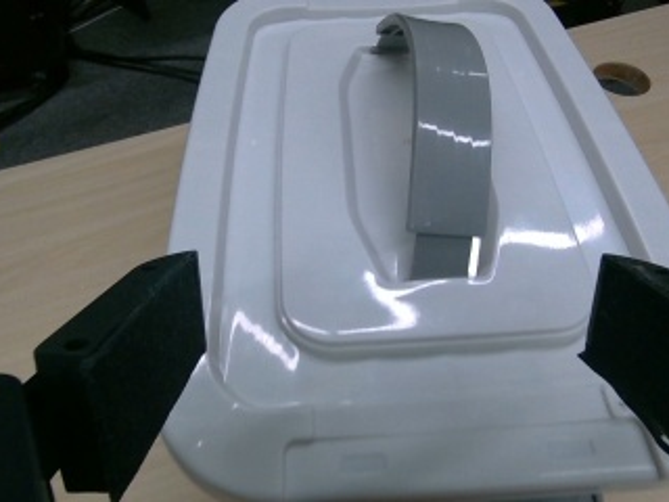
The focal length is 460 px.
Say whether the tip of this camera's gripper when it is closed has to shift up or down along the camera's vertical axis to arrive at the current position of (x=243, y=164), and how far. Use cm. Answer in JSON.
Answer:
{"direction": "up", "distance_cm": 4.3}

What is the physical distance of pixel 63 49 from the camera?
4.889 ft

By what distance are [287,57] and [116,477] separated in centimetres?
21.0

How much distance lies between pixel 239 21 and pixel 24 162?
1.32m

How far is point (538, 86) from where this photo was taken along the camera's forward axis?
0.22m

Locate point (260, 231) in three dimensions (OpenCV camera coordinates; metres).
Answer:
(-0.027, -0.007, 0.166)

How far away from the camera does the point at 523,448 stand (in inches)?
4.60

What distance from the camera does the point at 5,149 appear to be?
131.5 centimetres

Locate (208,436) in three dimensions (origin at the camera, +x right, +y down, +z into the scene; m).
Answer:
(-0.034, 0.049, 0.122)

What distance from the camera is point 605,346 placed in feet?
0.28

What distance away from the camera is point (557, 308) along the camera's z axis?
149mm

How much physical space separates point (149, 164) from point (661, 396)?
0.36 metres

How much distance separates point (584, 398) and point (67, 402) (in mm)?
127

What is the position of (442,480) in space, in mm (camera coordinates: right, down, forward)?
(27, 58, 113)

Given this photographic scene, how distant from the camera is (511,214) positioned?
0.570 feet

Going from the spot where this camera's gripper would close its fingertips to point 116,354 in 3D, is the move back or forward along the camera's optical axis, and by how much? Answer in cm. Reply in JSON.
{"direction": "back", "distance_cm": 4.6}

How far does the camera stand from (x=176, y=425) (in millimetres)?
120

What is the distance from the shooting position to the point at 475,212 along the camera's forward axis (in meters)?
0.15

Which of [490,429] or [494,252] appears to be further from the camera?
[494,252]

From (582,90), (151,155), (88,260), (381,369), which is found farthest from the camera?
(151,155)

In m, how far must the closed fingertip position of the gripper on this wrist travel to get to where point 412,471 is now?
0.05

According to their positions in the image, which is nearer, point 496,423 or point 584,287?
point 496,423

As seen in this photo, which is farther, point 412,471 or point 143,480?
point 143,480

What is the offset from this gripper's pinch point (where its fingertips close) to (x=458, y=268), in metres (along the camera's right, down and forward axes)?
(0.028, -0.001, 0.042)

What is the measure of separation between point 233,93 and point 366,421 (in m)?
0.15

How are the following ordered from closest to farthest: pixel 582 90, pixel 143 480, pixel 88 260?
1. pixel 582 90
2. pixel 143 480
3. pixel 88 260

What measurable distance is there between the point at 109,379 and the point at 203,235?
99mm
